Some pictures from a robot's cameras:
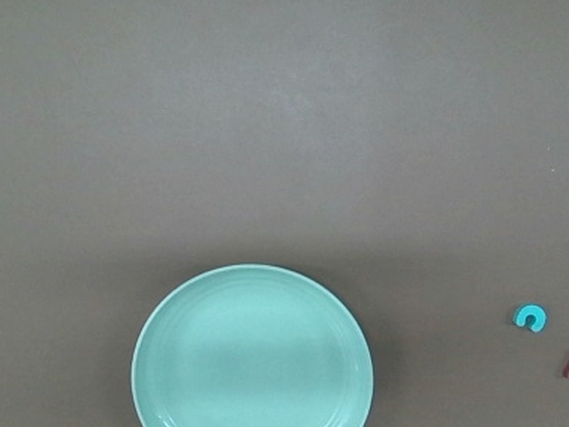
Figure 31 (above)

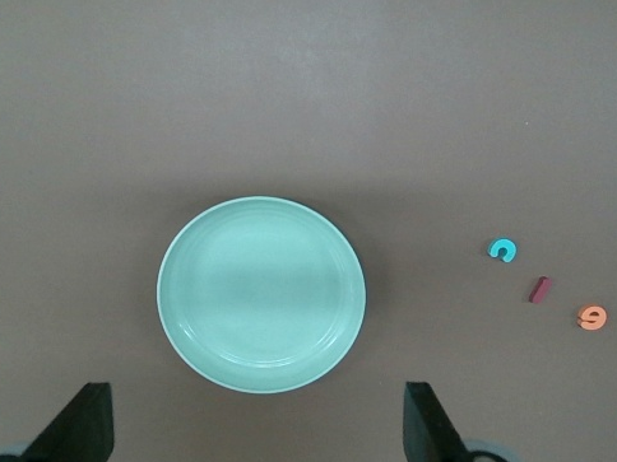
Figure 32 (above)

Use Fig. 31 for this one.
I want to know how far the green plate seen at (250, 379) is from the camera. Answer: 49 centimetres
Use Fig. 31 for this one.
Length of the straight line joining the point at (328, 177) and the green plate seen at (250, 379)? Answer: 18 centimetres
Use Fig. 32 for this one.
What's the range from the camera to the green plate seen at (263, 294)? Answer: 49 centimetres
